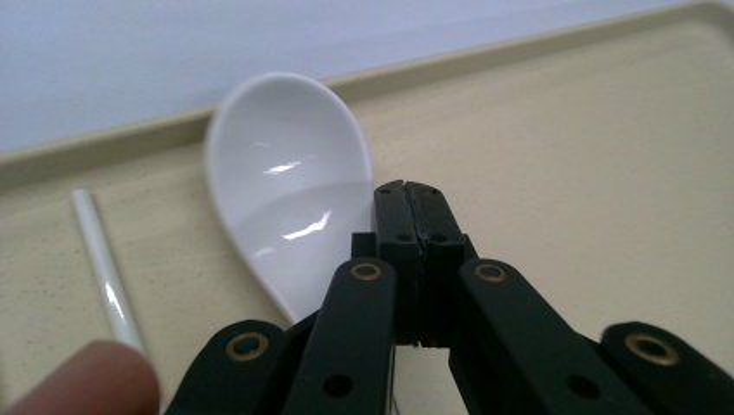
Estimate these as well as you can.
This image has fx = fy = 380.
depth from camera for point x=511, y=277
(Unit: inches) Use a full sentence. Answer: Point x=511, y=277 is at a depth of 2.8 inches.
depth from camera for point x=530, y=241
(Unit: inches) Use a full sentence. Answer: Point x=530, y=241 is at a depth of 5.2 inches.
depth from camera for the thin white stick located at x=104, y=263
(Unit: inches) Use a full sentence. Answer: The thin white stick located at x=104, y=263 is at a depth of 3.6 inches.
